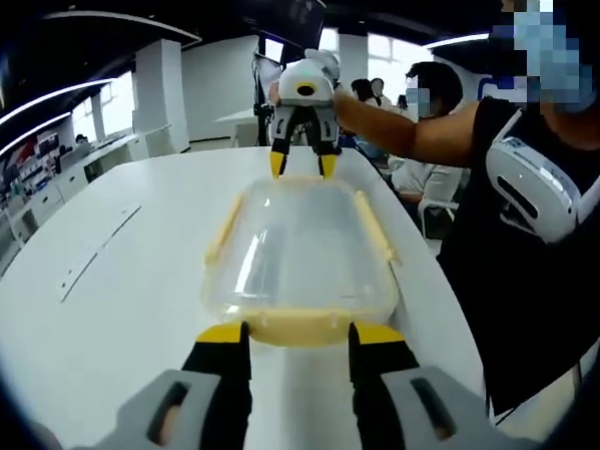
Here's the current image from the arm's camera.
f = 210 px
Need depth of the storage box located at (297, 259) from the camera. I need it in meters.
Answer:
approx. 0.240 m
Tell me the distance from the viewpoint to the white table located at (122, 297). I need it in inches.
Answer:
approx. 7.5 in
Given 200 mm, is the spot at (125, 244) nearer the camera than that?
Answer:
no
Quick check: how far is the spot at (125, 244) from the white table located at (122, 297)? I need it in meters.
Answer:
approx. 0.131 m
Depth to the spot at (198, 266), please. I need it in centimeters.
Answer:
approx. 25.1 cm
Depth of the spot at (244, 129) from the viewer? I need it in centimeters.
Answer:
approx. 236.4 cm
